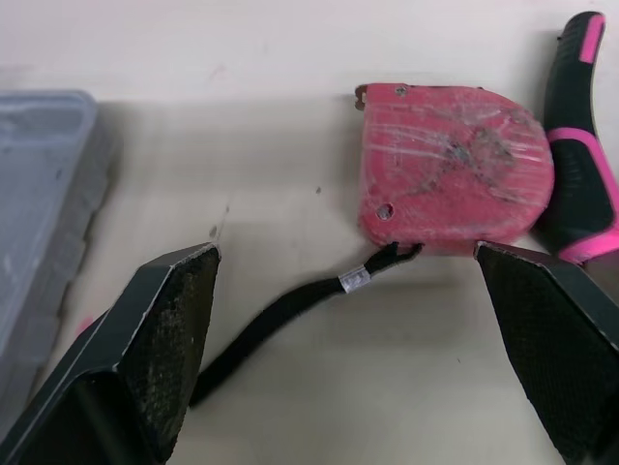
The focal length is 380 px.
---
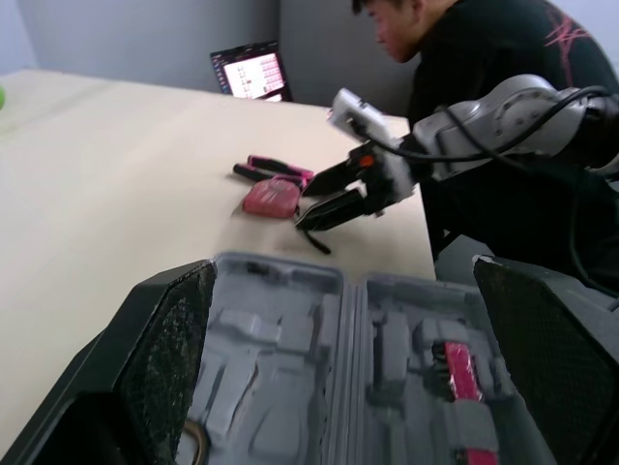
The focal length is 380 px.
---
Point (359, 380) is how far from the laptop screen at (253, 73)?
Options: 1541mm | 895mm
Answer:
895mm
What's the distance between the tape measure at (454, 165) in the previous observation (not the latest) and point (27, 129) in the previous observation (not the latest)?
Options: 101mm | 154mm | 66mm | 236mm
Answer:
154mm
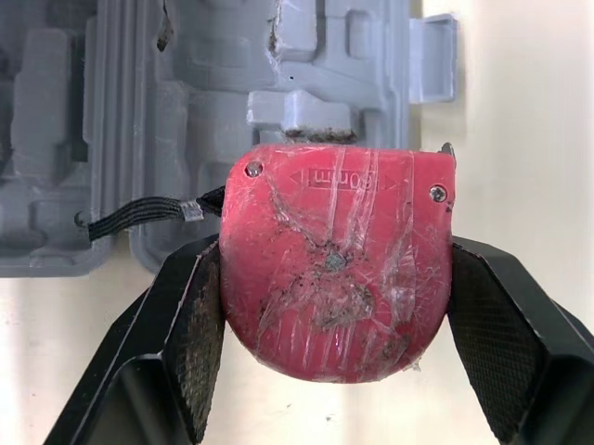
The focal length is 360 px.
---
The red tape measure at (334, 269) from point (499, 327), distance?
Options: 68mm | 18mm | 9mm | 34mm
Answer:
34mm
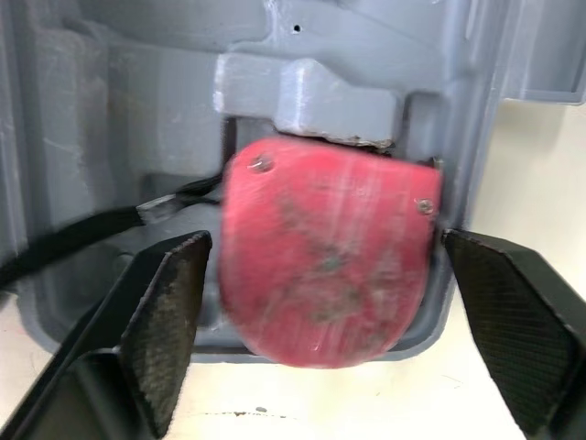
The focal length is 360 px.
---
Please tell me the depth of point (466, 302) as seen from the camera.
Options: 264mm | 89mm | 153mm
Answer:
89mm
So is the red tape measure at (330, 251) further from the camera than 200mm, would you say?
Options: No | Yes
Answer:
No
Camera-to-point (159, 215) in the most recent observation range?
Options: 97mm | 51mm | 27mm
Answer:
97mm
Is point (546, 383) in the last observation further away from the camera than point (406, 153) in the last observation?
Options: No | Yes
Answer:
No
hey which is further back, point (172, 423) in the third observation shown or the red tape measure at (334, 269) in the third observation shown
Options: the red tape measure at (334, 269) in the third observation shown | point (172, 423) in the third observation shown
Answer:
the red tape measure at (334, 269) in the third observation shown
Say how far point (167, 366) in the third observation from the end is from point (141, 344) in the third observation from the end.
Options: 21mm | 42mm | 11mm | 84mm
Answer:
11mm
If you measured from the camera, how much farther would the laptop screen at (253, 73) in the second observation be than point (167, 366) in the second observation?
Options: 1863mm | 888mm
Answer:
888mm
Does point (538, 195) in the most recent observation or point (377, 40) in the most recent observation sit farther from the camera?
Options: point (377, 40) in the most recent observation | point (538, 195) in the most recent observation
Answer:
point (538, 195) in the most recent observation
